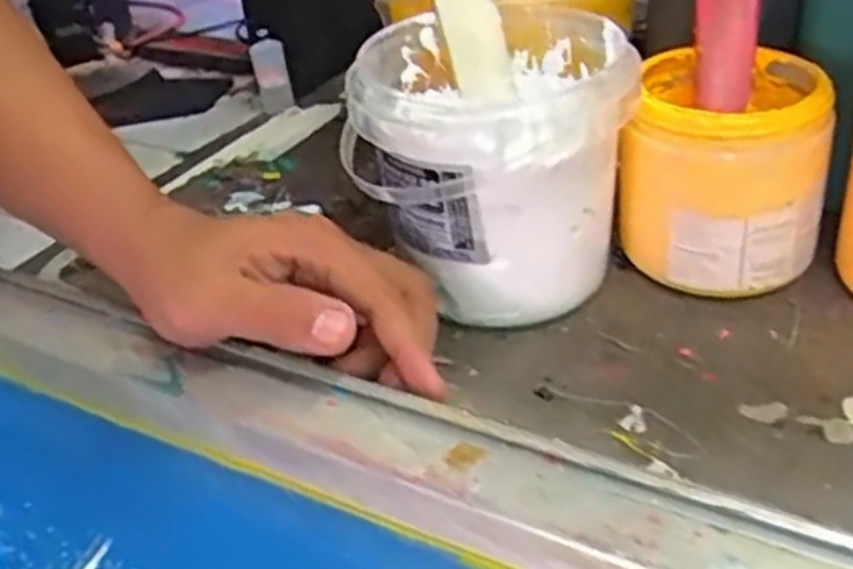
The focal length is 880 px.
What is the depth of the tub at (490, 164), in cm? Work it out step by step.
Edge pixels: (502, 3), (502, 328)
Actual size ≈ 15.2 cm
Apparent size = 328 − 3 = 325 px
Depth = focal length × actual size / apparent size = 880 × 15.2 / 325 = 41.2 cm
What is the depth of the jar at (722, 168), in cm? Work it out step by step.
Edge pixels: (760, 47), (760, 294)
Actual size ≈ 11.7 cm
Apparent size = 294 − 47 = 247 px
Depth = focal length × actual size / apparent size = 880 × 11.7 / 247 = 41.7 cm
